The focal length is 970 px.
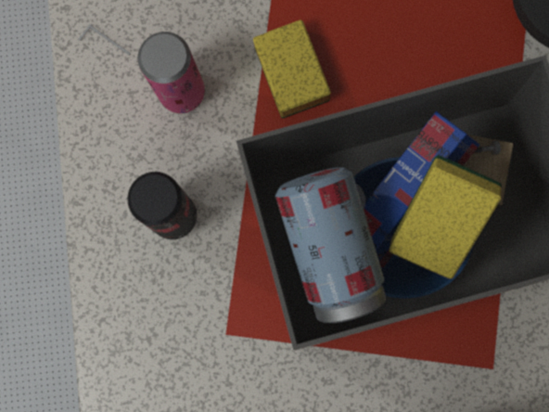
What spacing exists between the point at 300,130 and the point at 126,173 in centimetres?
25.2

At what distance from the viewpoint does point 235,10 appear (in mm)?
1103

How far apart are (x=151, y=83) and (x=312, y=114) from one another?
19.8 cm

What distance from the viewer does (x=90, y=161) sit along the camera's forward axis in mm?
1084

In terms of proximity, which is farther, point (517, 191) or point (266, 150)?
point (517, 191)

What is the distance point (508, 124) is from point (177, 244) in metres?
0.386

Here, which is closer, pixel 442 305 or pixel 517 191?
pixel 442 305

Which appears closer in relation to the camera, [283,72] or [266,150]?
[266,150]

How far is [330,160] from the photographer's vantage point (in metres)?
1.070

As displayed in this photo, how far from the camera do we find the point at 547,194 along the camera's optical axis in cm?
101.2

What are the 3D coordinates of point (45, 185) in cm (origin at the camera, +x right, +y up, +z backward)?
(-42.4, 3.9, -180.9)

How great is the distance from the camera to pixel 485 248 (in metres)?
1.049

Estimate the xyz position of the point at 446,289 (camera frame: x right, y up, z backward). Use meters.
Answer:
(0.185, -0.089, -1.044)

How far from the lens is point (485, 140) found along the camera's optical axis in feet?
3.287

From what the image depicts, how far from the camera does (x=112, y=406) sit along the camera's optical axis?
1.044m

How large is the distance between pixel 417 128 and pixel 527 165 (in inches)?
4.95

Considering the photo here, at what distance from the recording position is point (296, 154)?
102.4cm

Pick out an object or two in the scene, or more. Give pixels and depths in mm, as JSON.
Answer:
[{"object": "jar", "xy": [332, 245], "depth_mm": 861}, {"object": "bolt", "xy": [491, 148], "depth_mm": 989}, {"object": "sponge", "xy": [445, 216], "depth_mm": 888}]
